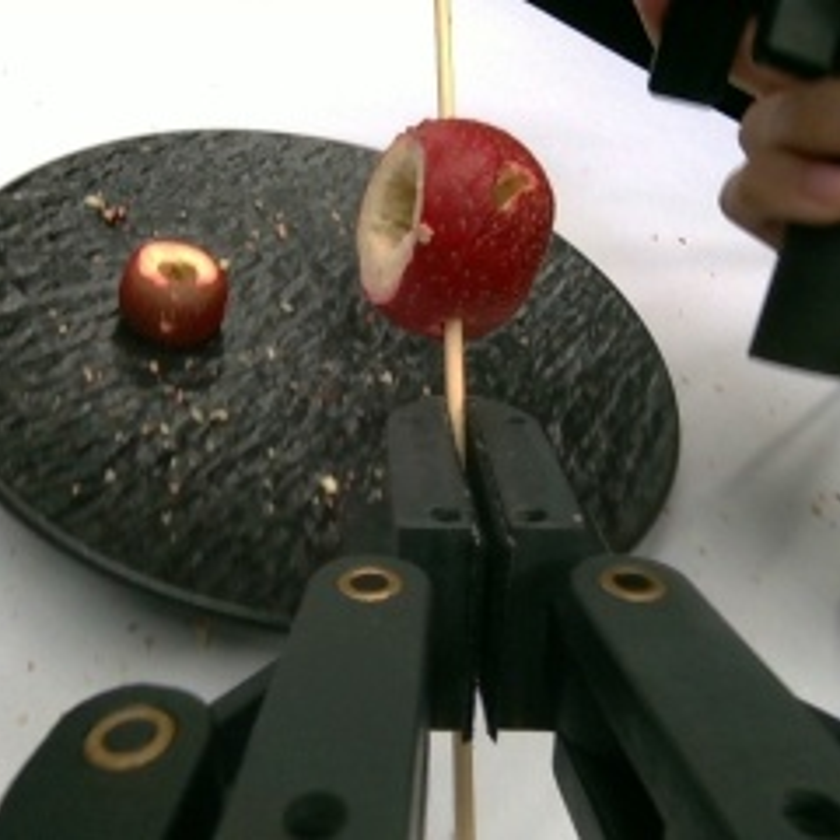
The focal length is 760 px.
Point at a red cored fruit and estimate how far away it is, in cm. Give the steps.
Pixel: (456, 201)
Opposite edges: (455, 120), (455, 316)
Size in the image = 316 − 120 = 196 px
Real size ≈ 2.2 cm
Distance from the camera = focal length × real size ÷ size in the image = 760 × 2.2 ÷ 196 = 8.5 cm
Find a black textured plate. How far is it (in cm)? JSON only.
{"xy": [183, 463], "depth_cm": 18.0}
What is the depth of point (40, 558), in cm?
16.8
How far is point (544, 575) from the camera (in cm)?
7.7
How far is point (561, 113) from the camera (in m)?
0.430
